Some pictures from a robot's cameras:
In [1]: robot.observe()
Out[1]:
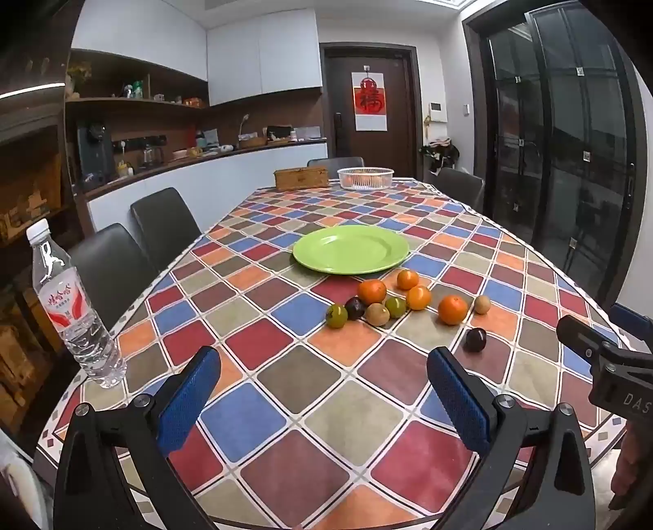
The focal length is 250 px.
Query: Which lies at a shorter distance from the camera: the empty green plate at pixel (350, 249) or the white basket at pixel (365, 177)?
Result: the empty green plate
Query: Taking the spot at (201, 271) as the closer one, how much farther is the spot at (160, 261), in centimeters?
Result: about 46.8 centimetres
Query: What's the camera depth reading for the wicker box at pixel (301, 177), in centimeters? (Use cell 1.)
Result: about 111.3 centimetres
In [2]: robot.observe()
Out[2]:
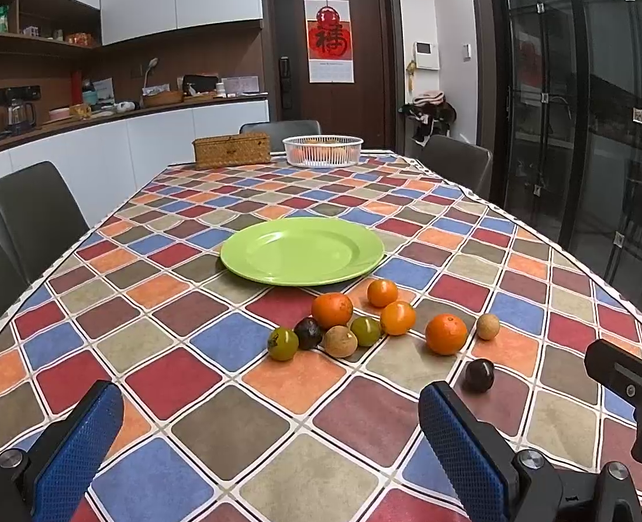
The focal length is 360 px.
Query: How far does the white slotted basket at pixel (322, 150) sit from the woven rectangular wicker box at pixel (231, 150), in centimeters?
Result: about 30.7 centimetres
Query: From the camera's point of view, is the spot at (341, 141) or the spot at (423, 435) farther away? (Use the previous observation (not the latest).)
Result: the spot at (341, 141)
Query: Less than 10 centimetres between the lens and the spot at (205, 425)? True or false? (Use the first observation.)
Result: false
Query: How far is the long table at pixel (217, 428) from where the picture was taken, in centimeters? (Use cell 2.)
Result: about 23.6 centimetres
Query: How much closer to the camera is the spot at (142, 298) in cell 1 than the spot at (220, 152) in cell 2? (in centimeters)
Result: 71.9 centimetres
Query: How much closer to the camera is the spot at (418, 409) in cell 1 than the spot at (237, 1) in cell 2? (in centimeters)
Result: 148.4 centimetres
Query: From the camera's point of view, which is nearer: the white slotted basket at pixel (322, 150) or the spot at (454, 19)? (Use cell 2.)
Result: the white slotted basket at pixel (322, 150)
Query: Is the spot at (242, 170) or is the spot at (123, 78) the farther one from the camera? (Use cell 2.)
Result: the spot at (123, 78)
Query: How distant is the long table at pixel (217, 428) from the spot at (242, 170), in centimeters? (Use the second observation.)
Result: about 93.5 centimetres
